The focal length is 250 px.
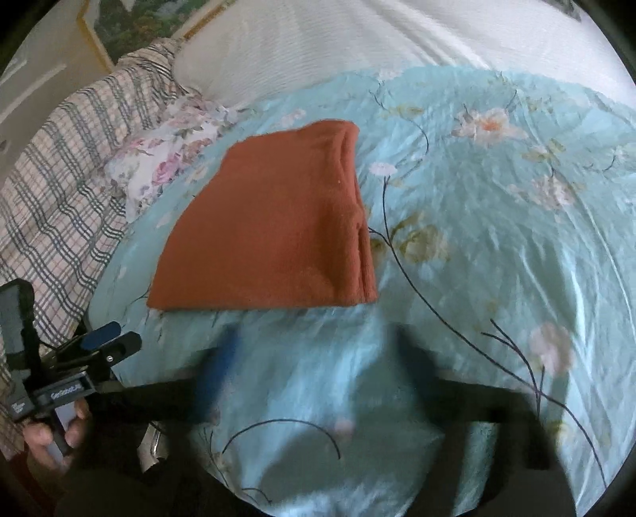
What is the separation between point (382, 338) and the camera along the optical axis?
0.142 m

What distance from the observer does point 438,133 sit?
0.870 feet

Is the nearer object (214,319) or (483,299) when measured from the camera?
(483,299)

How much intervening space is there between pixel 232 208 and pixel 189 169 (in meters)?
0.428

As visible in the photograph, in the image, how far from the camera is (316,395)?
134mm

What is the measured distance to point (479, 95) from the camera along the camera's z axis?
25.8cm

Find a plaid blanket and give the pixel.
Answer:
(60,191)

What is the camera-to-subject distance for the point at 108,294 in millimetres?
337

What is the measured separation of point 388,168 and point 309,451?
0.885ft

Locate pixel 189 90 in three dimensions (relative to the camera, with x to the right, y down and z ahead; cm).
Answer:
(-42.4, -57.6, 58.9)

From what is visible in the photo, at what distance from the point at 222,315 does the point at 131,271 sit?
0.290m

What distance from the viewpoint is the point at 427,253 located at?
0.165 metres

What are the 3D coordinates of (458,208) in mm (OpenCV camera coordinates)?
(117, -45, 173)

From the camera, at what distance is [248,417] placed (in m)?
0.137

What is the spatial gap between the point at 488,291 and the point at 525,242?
0.048 meters

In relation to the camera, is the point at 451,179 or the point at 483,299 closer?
the point at 483,299

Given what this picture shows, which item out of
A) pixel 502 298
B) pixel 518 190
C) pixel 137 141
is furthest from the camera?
pixel 137 141

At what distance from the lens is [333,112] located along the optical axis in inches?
15.13
